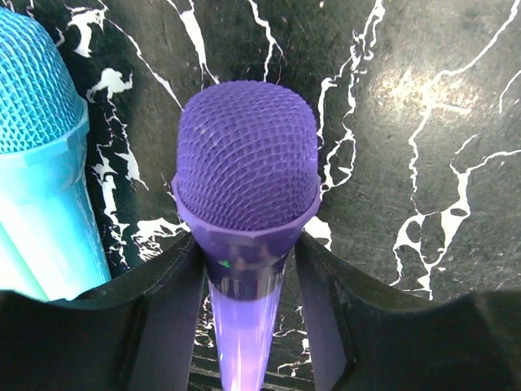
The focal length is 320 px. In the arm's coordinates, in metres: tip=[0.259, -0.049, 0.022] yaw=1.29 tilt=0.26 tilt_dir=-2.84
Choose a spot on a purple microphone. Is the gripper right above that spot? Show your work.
Purple microphone: pixel (247, 181)
Going straight down, the gripper lands at: (250, 237)
Error right in the image ≈ 0.004 m
Error up in the image ≈ 0.055 m
Image right, in the arm's axes = (cos(yaw), sin(yaw)) = (cos(1.29), sin(1.29)) = (0.277, 0.961)
Image up, in the arm's axes = (-sin(yaw), cos(yaw)) = (-0.961, 0.277)
Move = error right × image right + error up × image up = 0.004 × (0.277, 0.961) + 0.055 × (-0.961, 0.277) = (-0.052, 0.019) m
New position = tip + move = (0.259, -0.049) + (-0.052, 0.019) = (0.207, -0.030) m
Distance to move = √((-0.052)² + 0.019²) = 0.055 m
Lined up (within 0.02 m)? 0.055 ≥ 0.02, so no
